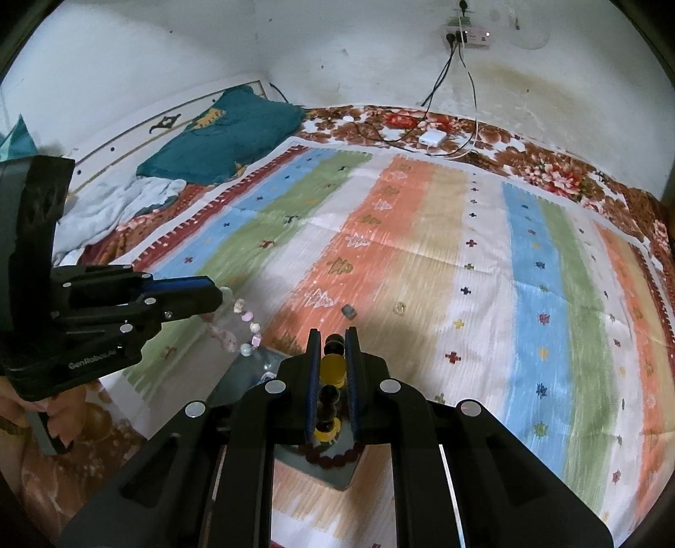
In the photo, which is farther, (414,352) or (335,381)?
(414,352)

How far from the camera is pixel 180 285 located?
0.14m

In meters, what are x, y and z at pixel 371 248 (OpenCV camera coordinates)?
(0.057, -0.045, 0.420)

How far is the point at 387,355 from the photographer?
11.32 inches

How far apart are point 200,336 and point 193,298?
209 millimetres

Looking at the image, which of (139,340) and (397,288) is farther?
(397,288)

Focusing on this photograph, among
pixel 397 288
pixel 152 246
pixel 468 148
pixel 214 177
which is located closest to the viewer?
pixel 397 288

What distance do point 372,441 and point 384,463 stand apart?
187mm

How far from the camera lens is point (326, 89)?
963 millimetres

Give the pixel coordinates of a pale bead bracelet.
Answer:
[247,326]

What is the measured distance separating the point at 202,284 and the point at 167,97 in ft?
3.38

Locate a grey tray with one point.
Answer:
[249, 379]

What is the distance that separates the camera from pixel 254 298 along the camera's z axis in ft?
1.17

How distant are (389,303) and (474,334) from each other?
12.3cm

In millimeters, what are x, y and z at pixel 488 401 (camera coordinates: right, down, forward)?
(169, 139, 228)

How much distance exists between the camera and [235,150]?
67.2 centimetres

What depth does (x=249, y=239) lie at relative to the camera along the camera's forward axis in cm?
45.7

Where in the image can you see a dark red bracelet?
(334, 461)

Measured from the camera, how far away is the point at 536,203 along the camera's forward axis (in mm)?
512

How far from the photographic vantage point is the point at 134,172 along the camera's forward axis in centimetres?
63.6
